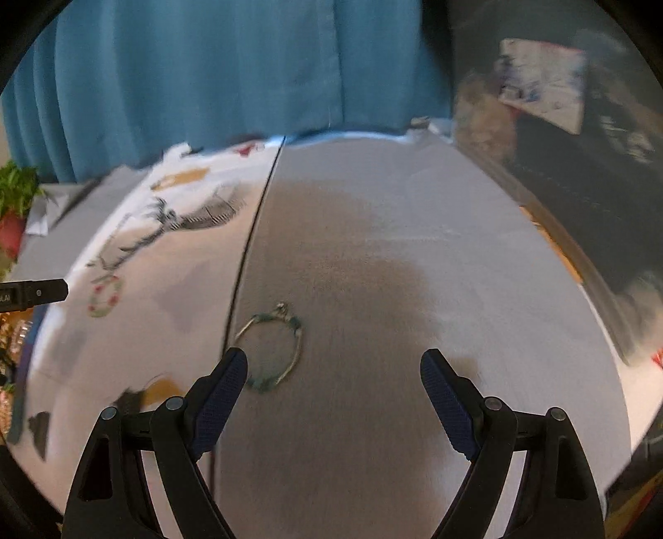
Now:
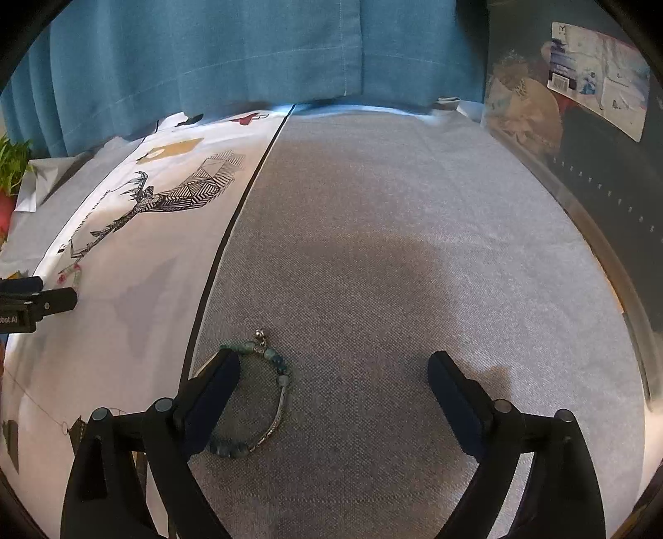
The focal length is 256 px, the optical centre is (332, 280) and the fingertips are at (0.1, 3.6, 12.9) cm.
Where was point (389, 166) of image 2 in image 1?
[371, 183]
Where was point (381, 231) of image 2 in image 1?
[364, 235]
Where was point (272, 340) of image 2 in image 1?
[289, 309]
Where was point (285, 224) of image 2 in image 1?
[290, 234]
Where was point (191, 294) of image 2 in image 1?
[225, 286]
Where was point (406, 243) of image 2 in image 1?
[385, 242]
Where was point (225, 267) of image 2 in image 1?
[249, 266]
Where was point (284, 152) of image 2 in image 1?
[284, 178]
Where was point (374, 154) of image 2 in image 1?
[358, 173]
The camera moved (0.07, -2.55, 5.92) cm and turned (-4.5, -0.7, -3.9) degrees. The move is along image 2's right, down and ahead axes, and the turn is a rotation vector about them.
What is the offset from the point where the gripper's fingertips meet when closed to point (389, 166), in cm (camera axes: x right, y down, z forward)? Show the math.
Match in image 1: (371, 183)
Lens distortion: small
Corrected for the turn = (371, 183) rotated by (4.5, 0.7, 3.9) degrees = (383, 162)
Parallax in x = 383 - 389 = -6 px, too small to triangulate
Estimated depth ≈ 23.4 cm
Right of the camera ≈ 5.7 cm
Down from the camera ≈ -11.4 cm
From the fingertips = (right, down, depth) - fingertips = (5.7, -11.4, 23.4) - (0.1, 3.6, 12.9) = (5.6, -15.0, 10.5) cm
Between the fingers? no
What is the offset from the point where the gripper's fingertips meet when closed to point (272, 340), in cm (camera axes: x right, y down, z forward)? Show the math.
Match in image 1: (289, 309)
Lens distortion: small
Corrected for the turn = (289, 309) rotated by (4.5, 0.7, 3.9) degrees = (291, 286)
Parallax in y = 286 - 340 = -54 px
Pixels from centre = 286 - 280 = 6 px
Depth = (focal length · move down - pixels from centre · move ahead) / parallax = (256 · (-2.55) - 6 · 5.92) / (-54) = (-652.8 - 35.52) / (-54) = -688.32 / (-54) = 12.7 cm
Right of the camera ≈ -3.1 cm
Down from the camera ≈ 3.1 cm
From the fingertips = (right, down, depth) - fingertips = (-3.1, 3.1, 12.7) - (0.1, 3.6, 12.9) = (-3.2, -0.5, -0.2) cm
Between the fingers? maybe
